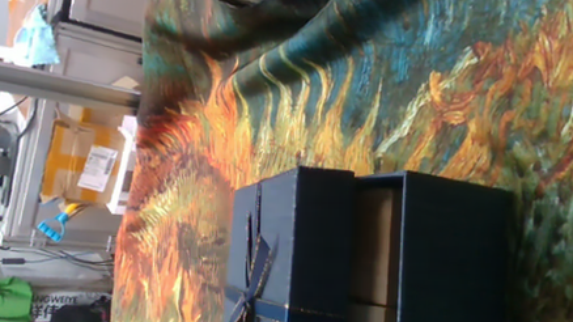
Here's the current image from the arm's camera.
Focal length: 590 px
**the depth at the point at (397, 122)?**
396 millimetres.

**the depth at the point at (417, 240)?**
280 millimetres.

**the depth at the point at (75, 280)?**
2812 millimetres.

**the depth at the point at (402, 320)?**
273 millimetres.

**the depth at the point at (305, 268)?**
297 millimetres.

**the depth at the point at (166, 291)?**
685 millimetres.

